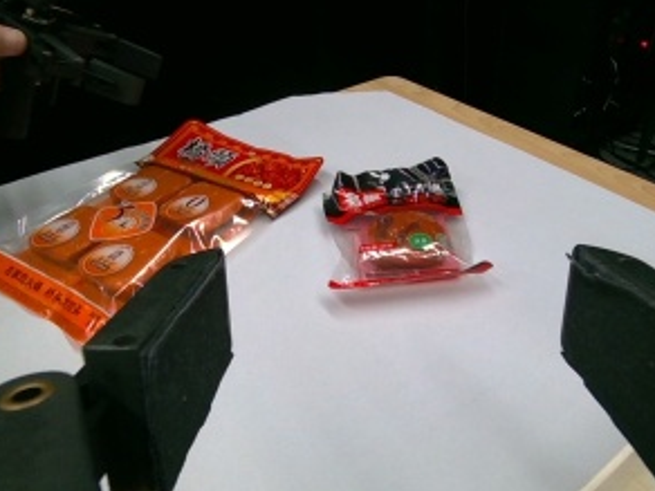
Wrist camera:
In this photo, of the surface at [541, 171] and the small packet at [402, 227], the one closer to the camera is the small packet at [402, 227].
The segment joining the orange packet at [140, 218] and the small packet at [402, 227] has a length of 9in.
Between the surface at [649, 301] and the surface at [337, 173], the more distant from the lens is the surface at [337, 173].
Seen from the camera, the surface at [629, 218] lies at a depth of 15in.
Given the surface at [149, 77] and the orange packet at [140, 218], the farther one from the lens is the surface at [149, 77].
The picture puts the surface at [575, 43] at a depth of 56in.
